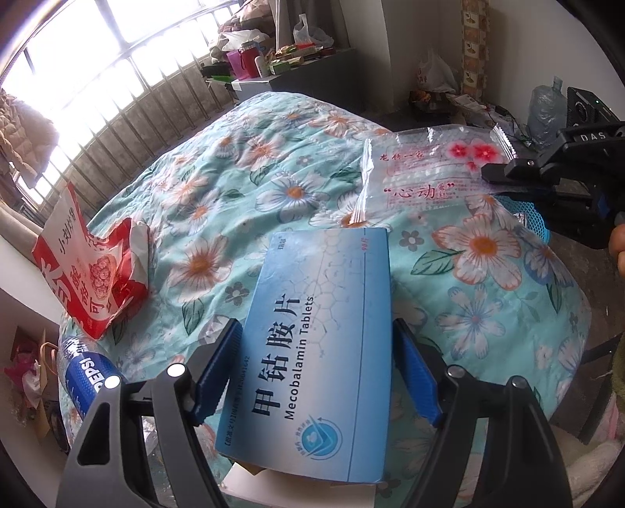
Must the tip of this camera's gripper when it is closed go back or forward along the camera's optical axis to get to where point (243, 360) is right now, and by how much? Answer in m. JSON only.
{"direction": "back", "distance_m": 0.031}

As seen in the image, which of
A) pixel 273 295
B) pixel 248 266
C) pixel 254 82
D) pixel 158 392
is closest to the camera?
pixel 158 392

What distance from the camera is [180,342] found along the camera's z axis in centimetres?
15.9

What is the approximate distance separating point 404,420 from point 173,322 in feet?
0.603

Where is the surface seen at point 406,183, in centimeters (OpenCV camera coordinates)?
(6.8, -5.8, 15.9)

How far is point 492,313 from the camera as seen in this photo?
120 mm

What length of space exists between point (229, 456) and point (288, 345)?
0.057 meters

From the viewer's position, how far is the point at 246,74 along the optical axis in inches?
32.62

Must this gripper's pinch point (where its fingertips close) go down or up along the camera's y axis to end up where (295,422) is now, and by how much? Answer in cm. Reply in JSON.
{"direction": "down", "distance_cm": 2.7}

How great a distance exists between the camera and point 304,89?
33.28 inches

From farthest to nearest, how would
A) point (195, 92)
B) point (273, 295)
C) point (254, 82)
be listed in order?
1. point (195, 92)
2. point (254, 82)
3. point (273, 295)

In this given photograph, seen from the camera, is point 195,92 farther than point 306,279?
Yes

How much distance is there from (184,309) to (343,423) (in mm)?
156

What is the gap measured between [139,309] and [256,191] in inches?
6.76

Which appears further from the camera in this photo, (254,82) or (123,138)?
(123,138)

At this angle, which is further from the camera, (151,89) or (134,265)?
(151,89)

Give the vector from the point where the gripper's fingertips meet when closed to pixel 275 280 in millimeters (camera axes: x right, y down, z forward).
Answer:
(-19, -26, -6)

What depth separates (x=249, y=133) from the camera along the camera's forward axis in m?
0.288

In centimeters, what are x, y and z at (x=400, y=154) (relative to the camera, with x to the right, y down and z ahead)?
(7.1, -8.8, 17.2)

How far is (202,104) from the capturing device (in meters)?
1.655

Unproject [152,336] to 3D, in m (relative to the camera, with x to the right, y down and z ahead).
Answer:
(-0.142, 0.064, 0.171)

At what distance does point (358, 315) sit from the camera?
104 mm

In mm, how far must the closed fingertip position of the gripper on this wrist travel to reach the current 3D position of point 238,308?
63

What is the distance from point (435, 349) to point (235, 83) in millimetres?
1278

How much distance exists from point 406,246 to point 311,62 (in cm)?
104.0

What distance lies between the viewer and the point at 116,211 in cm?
32.6

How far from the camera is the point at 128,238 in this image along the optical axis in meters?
0.247
